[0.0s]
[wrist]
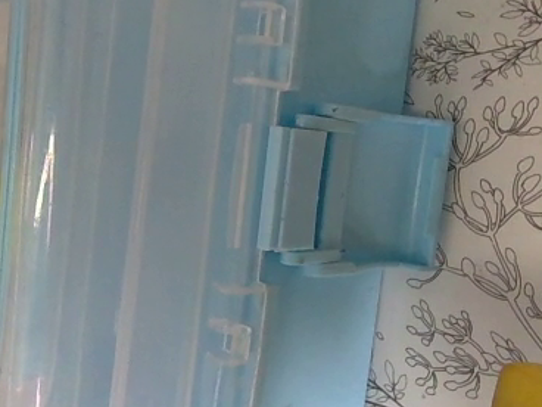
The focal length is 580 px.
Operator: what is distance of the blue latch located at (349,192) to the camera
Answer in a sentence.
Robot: The estimated depth of the blue latch located at (349,192) from the camera is 163mm.
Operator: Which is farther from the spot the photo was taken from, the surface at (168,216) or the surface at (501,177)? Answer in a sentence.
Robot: Of the surface at (168,216) and the surface at (501,177), the one with the larger depth is the surface at (501,177).
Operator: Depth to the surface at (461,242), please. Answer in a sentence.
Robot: The surface at (461,242) has a depth from the camera of 188mm.
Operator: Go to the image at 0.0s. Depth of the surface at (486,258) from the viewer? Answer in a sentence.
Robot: The distance from the camera to the surface at (486,258) comes out to 183mm.
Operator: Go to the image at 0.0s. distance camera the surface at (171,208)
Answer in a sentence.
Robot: The surface at (171,208) sits 139mm from the camera.
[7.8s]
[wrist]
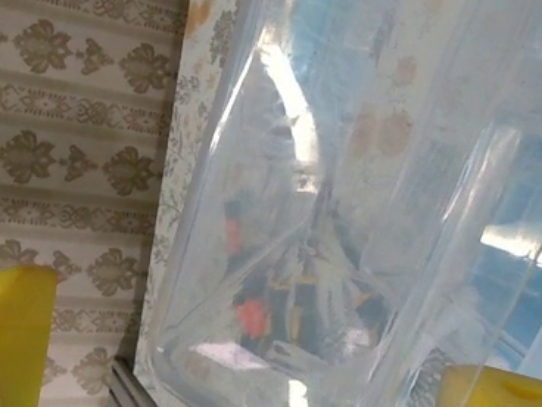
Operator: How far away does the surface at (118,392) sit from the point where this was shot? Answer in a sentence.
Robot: Seen from the camera, the surface at (118,392) lies at a depth of 767mm.
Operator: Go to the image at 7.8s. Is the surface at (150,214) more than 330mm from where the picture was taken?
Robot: yes
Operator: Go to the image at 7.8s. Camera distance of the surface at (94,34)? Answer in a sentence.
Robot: The depth of the surface at (94,34) is 723mm.
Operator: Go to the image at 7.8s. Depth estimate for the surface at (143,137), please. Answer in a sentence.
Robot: In camera coordinates, the surface at (143,137) has a depth of 778mm.
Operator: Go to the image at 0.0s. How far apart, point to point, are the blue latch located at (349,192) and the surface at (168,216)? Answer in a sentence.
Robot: The real-world distance between the blue latch located at (349,192) and the surface at (168,216) is approximately 52mm.
